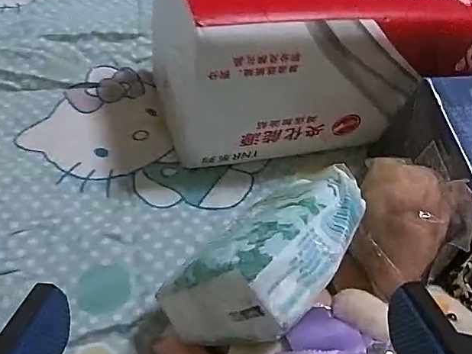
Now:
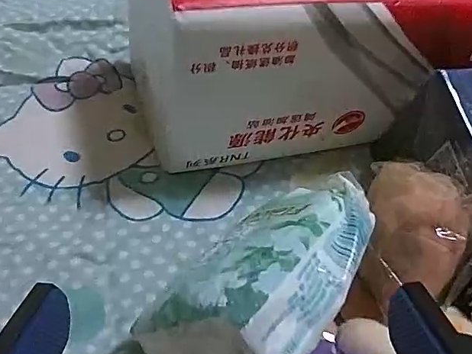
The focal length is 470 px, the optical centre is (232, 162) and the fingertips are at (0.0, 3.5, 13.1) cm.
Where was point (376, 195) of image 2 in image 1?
[368, 186]
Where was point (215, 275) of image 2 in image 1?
[230, 242]
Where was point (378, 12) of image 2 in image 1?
[370, 28]
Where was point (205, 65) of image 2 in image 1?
[220, 72]
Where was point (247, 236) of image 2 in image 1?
[255, 215]
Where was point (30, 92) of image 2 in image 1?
[63, 96]
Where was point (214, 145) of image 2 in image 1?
[228, 143]
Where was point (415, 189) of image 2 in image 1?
[401, 180]
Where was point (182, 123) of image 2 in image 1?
[199, 125]
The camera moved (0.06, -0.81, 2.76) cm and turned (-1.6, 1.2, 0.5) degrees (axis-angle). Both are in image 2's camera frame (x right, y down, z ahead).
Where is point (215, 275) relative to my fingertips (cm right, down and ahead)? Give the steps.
Same point in image 1: (230, 242)
Lens distortion: small
Without the rotation = (230, 242) rotated by (1.6, -1.2, -0.5) degrees = (221, 229)
Shift in y = 229 - 275 = -46 px
Pixels from centre = 229 - 162 = 67 px
Depth = (focal length * move down - pixels from centre * move ahead) / shift = (470 * (-0.81) - 67 * 2.76) / (-46) = (-380.7 - 184.92) / (-46) = -565.62 / (-46) = 12.3 cm
Right of the camera = (x - centre x) * depth / focal length = (215 - 232) * 12.3 / 470 = -0.4 cm
Down from the camera = (y - centre y) * depth / focal length = (275 - 162) * 12.3 / 470 = 3.0 cm
From the fingertips = (right, down, depth) - fingertips = (-0.4, 3.0, 12.3) - (0.0, 3.5, 13.1) = (-0.4, -0.5, -0.8) cm
Between the fingers? yes
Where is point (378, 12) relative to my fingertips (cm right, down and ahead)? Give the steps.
Same point in image 1: (370, 28)
Lens distortion: large, but it has little effect on this depth
Without the rotation = (370, 28) rotated by (1.6, -1.2, -0.5) degrees = (359, 13)
Shift in x = 359 - 378 = -19 px
Pixels from centre = 359 - 232 = 127 px
Depth = (focal length * move right - pixels from centre * move ahead) / shift = (470 * 0.06 - 127 * 2.76) / (-19) = (28.2 - 350.52) / (-19) = -322.32 / (-19) = 17.0 cm
Right of the camera: about 5.7 cm
Down from the camera: about -5.8 cm
From the fingertips = (right, down, depth) - fingertips = (5.7, -5.8, 17.0) - (0.0, 3.5, 13.1) = (5.7, -9.3, 3.9) cm
Between the fingers? no
